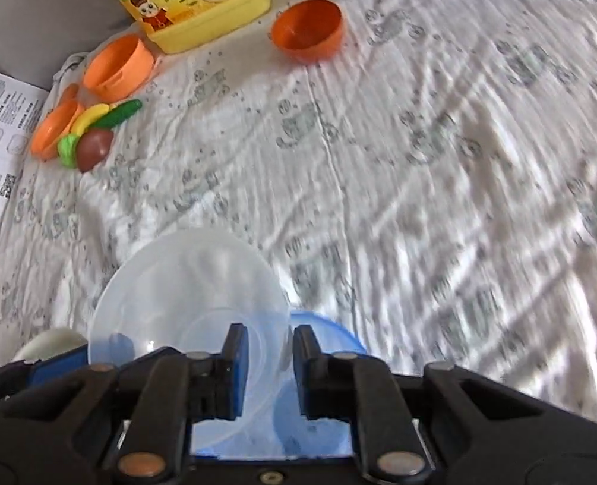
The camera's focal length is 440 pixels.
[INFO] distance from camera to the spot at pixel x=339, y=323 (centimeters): 26
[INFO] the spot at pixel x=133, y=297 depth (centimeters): 17
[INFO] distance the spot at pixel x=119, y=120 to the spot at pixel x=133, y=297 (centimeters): 36
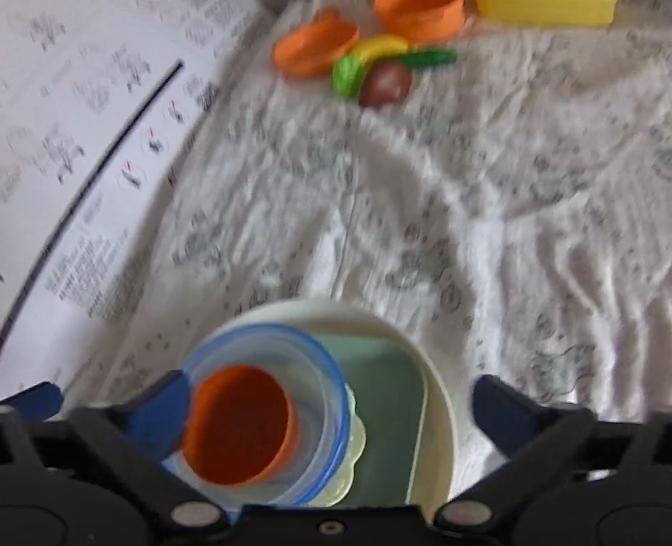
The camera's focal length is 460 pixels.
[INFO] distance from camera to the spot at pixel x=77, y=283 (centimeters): 38
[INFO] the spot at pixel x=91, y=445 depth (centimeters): 7
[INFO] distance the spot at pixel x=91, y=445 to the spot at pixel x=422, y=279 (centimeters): 23
